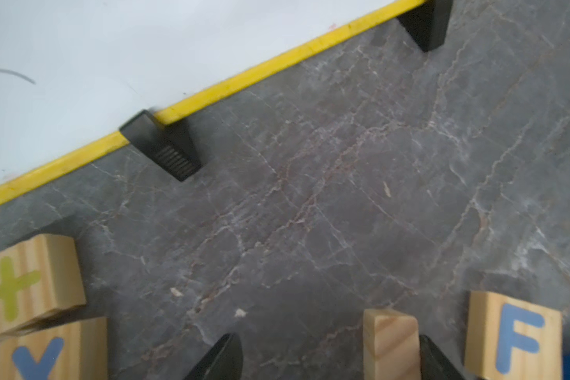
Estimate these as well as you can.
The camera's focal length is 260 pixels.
Operator: Distance and direction, both horizontal and vertical, from the gripper's aim to the whiteboard @ column 68, row 52? No need to be exact.
Robot: Left by 3 inches, up by 4 inches.
Operator: In this image, is the wooden block @ column 50, row 364 less than 2 inches from the tips of the fingers? (yes/no)
Robot: No.
Operator: Along the gripper's pointing direction, would the whiteboard @ column 68, row 52 lie beyond a 2 inches advance? (yes/no)
Robot: No.
